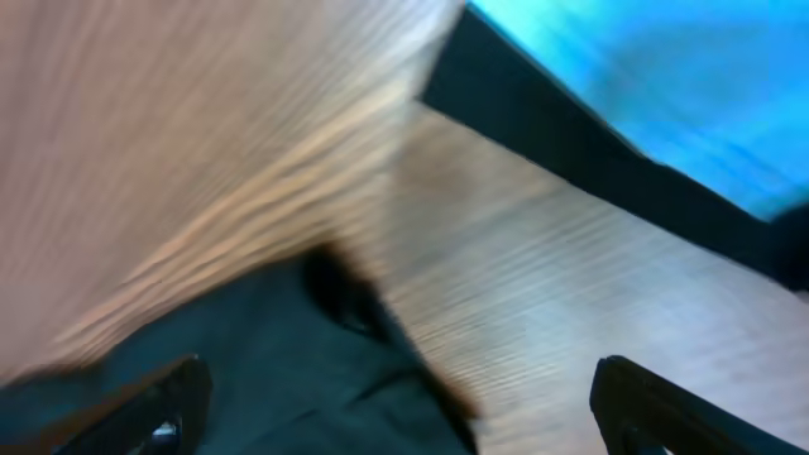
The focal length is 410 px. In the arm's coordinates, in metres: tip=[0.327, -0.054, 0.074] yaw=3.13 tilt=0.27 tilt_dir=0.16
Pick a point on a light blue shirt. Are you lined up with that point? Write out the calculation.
Light blue shirt: pixel (669, 87)
Going straight down, the gripper lands at: (456, 222)
Offset right in the picture: about 0.061 m
Offset up in the picture: about 0.057 m
Picture right, in the arm's axes = (cos(yaw), sin(yaw)) = (cos(3.13), sin(3.13)) = (-1.000, 0.012)
Picture up, in the arm's axes = (-sin(yaw), cos(yaw)) = (-0.012, -1.000)
Move = offset right * picture right + offset up * picture up = 0.061 * (-1.000, 0.012) + 0.057 * (-0.012, -1.000) = (-0.062, -0.056) m
New position = tip + move = (0.327, -0.054) + (-0.062, -0.056) = (0.265, -0.110) m
Distance to move = sqrt((-0.062)^2 + (-0.056)^2) = 0.084 m
Lined up (within 0.02 m)? 0.084 >= 0.02, so no
